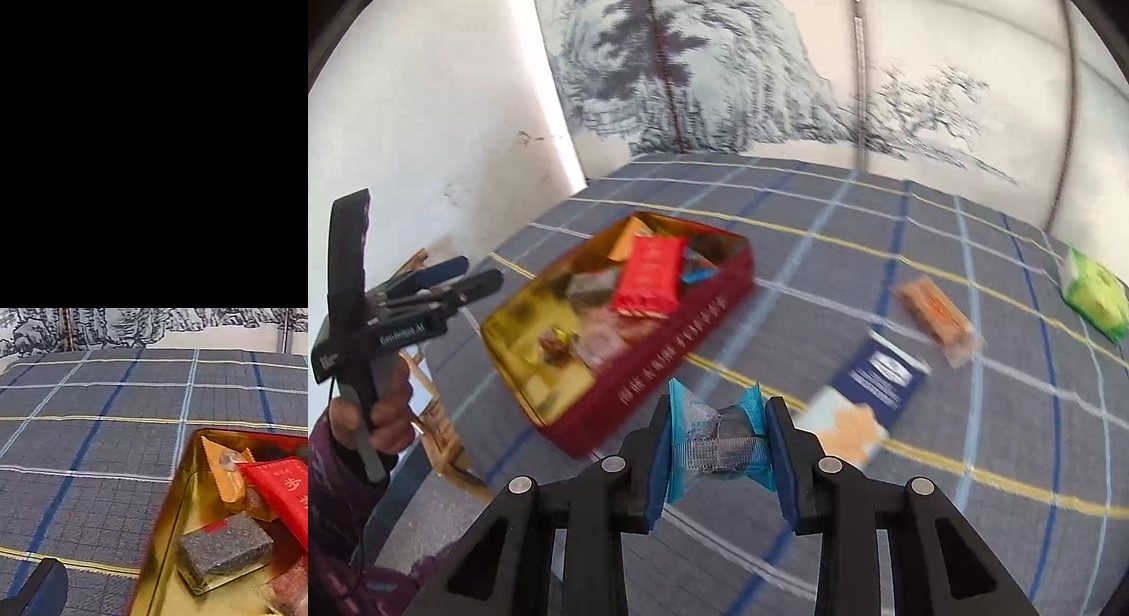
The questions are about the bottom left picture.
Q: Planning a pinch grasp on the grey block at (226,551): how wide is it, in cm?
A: 4.0 cm
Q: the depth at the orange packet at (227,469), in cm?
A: 27.9 cm
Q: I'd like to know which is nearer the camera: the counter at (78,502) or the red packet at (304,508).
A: the red packet
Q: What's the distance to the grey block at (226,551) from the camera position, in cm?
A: 22.6 cm
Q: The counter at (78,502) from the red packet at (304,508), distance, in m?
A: 0.194 m
